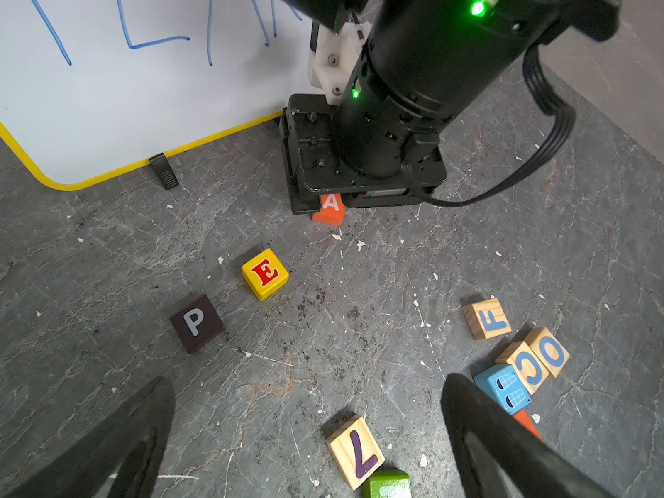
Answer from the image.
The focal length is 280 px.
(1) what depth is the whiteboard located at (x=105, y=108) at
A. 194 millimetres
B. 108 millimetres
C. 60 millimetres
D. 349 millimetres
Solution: A.
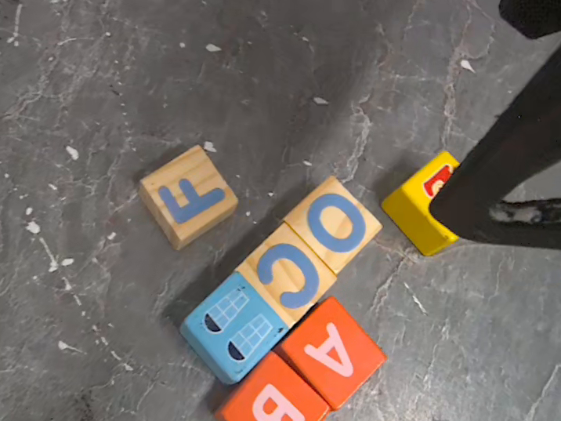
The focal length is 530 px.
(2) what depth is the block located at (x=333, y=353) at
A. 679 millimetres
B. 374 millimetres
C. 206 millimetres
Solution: C.
